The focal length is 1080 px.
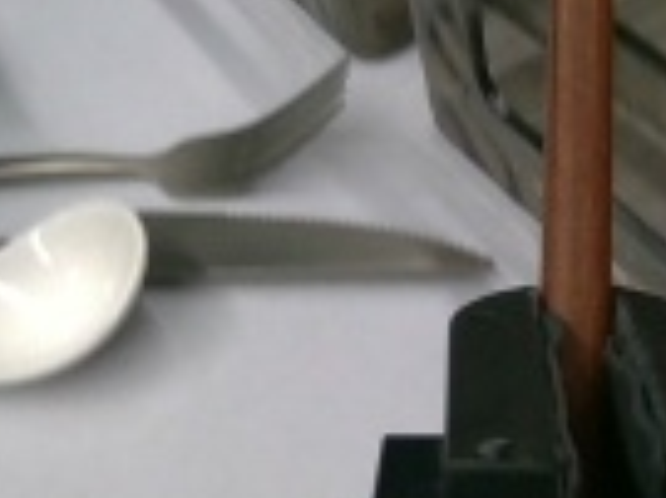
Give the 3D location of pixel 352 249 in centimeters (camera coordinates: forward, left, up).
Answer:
(25.4, -0.5, 0.0)

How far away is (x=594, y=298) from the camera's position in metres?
0.093

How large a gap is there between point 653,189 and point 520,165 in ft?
0.170

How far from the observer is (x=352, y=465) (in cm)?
22.3

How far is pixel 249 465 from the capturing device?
0.230m

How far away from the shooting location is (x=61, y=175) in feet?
0.981

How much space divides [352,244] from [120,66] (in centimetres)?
11.2

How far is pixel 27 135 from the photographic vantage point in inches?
12.46

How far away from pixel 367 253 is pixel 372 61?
74 mm

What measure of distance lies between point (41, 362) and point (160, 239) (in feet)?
0.142

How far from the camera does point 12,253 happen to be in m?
0.268

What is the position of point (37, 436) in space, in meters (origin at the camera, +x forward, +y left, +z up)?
(0.249, 0.065, -0.042)

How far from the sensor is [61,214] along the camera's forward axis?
26.6cm

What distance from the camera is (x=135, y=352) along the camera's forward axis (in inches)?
10.12

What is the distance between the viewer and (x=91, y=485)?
23.7cm

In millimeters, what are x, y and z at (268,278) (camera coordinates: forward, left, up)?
(260, 14, -7)

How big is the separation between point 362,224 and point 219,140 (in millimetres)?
51
